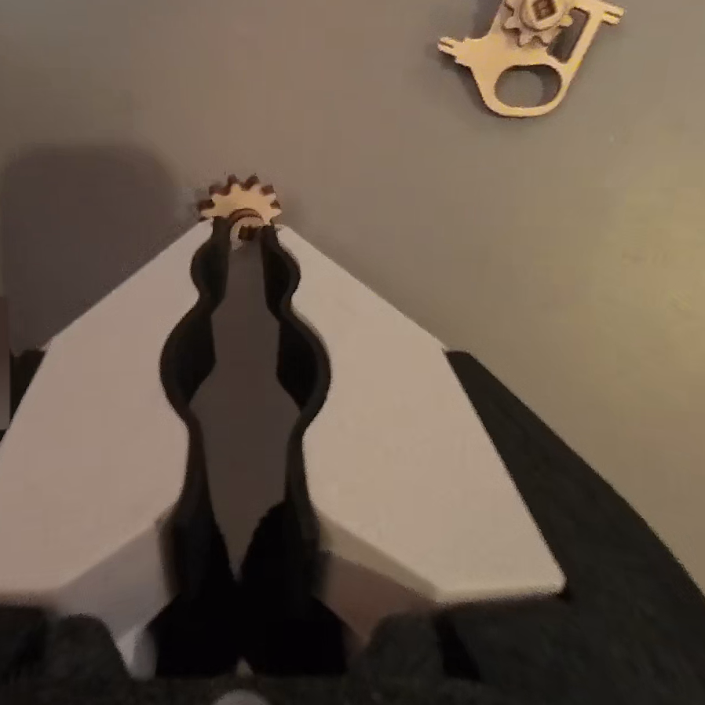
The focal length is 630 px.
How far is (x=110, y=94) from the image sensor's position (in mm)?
159

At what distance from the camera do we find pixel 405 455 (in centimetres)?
8.2

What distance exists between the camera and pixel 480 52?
0.487ft

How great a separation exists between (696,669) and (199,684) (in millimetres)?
45

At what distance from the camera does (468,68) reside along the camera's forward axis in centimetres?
15.1

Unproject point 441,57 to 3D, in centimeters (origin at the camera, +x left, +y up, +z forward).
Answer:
(-2.0, 7.4, 15.5)

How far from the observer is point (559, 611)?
6.9cm

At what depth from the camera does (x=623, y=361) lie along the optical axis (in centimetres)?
16.7

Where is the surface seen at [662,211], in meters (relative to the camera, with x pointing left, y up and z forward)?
(-0.070, 0.035, 0.160)

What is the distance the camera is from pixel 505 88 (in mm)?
156

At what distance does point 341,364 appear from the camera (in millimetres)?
95

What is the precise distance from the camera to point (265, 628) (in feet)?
0.596

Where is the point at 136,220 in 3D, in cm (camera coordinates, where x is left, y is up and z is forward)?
(6.1, 3.7, 16.5)
